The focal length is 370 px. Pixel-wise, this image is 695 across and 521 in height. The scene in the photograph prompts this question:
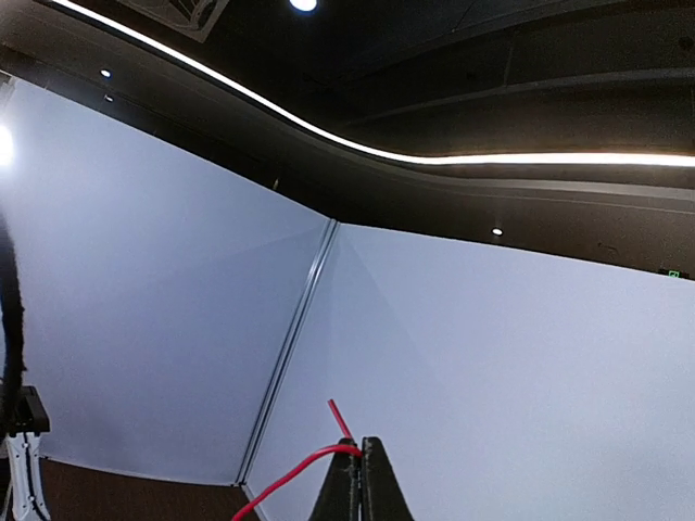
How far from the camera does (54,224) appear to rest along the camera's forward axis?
696mm

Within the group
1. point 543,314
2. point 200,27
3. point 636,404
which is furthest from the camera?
point 200,27

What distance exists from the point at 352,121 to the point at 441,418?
3028 mm

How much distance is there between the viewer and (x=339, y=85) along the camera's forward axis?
2.88 meters

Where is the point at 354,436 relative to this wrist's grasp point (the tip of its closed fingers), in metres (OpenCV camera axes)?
(0.002, 0.360, 0.696)

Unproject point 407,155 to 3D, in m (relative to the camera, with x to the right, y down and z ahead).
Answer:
(0.446, -0.832, 2.900)

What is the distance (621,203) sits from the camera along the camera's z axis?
2.01m

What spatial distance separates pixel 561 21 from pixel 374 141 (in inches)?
84.11

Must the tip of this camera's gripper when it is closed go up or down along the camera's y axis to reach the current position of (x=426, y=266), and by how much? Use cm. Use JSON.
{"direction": "up", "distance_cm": 3.6}

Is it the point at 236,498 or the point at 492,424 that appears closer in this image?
the point at 492,424

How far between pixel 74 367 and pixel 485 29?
2.49 m

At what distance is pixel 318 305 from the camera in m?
1.07

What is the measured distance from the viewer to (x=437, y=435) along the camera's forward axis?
0.63 meters

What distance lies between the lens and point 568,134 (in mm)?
2059

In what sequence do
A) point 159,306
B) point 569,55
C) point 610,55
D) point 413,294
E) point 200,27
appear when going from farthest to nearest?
point 200,27 > point 569,55 > point 610,55 > point 159,306 > point 413,294

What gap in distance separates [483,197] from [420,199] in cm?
73.3

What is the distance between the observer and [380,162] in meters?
3.40

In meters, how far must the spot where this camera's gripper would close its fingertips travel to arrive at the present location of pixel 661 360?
0.53

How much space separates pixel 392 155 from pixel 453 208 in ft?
2.68

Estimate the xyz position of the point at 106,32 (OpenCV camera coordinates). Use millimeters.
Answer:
(-2100, -1932, 2242)

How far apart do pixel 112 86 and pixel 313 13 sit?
2429 millimetres

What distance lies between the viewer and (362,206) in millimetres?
4060

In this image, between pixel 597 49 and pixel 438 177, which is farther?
pixel 438 177

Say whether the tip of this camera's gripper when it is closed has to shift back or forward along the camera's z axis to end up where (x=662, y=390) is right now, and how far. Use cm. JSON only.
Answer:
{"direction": "forward", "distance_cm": 27.0}

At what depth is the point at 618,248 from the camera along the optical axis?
2.15 metres

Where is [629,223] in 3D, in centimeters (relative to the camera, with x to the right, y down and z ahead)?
(198.0, -25.2, 212.0)

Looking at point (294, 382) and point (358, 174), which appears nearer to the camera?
point (294, 382)
